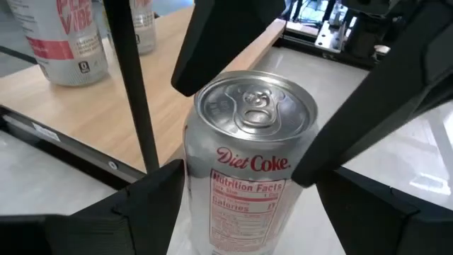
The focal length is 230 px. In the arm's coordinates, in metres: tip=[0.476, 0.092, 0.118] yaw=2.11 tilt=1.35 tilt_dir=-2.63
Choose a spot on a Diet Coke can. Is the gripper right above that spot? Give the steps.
Diet Coke can: pixel (59, 24)
Going straight down, the gripper lands at: (249, 170)
Error right in the image: about -0.150 m
Error up in the image: about 0.115 m
Image right, in the arm's axes = (cos(yaw), sin(yaw)) = (cos(2.11), sin(2.11)) = (-0.513, 0.858)
Image up, in the arm's axes = (-sin(yaw), cos(yaw)) = (-0.858, -0.513)
Move = error right * image right + error up * image up = -0.150 * (-0.513, 0.858) + 0.115 * (-0.858, -0.513) = (-0.022, -0.188) m
Target = tip + move = (0.476, 0.092) + (-0.022, -0.188) = (0.454, -0.096) m
Distance to move = sqrt((-0.022)^2 + (-0.188)^2) = 0.189 m
Lined up (within 0.02 m)? 0.189 >= 0.02, so no
